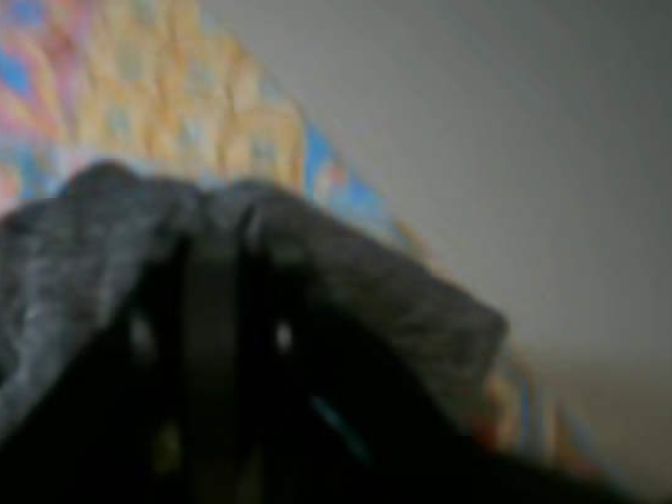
**Question:** Work out how far the pale floor near column 553, row 105 is from the camera's viewpoint.
**Answer:** 31.4 cm

**Question:** Work out how far the surface at column 36, row 6 is from the camera's viewpoint.
**Answer:** 27.7 cm

**Question:** Work out how far the surface at column 112, row 102 is from the camera's viewpoint.
**Answer:** 26.3 cm

**Question:** Work out how far the surface at column 493, row 282 is from the camera's viewpoint.
**Answer:** 26.3 cm

